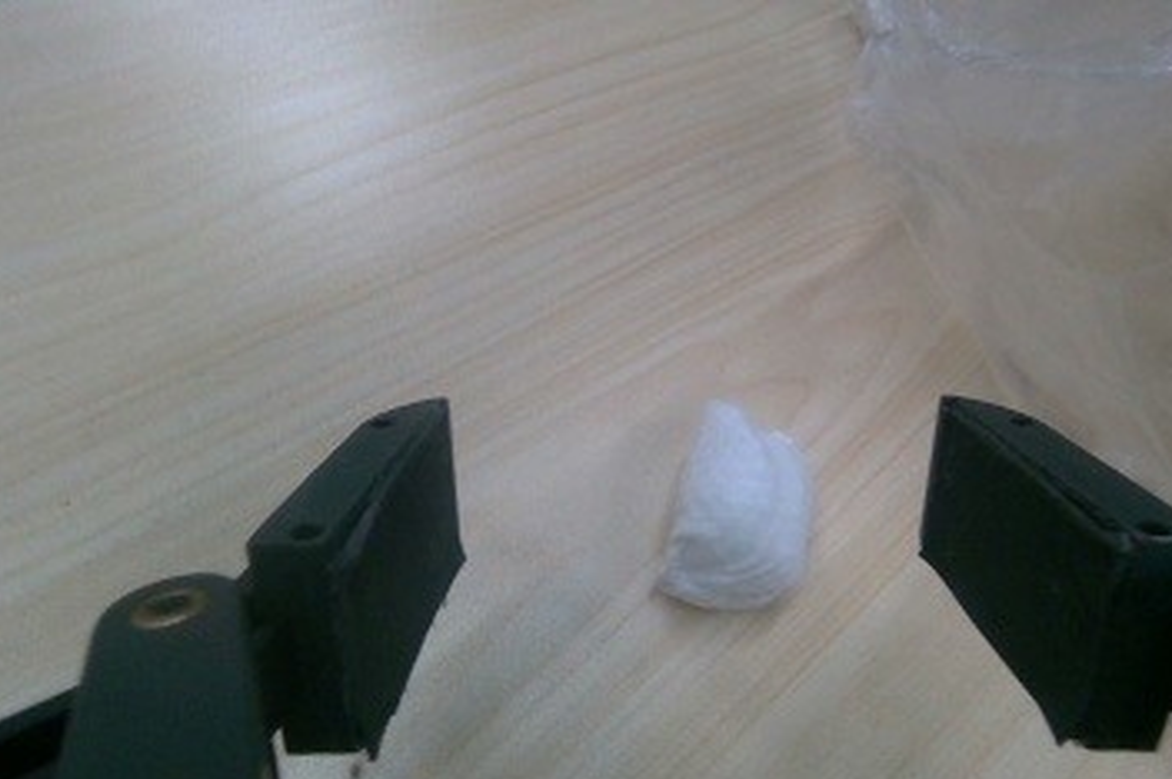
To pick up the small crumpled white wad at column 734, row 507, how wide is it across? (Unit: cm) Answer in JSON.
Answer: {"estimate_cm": 2.9}
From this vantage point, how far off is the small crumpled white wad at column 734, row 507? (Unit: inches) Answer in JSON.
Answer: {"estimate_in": 5.5}
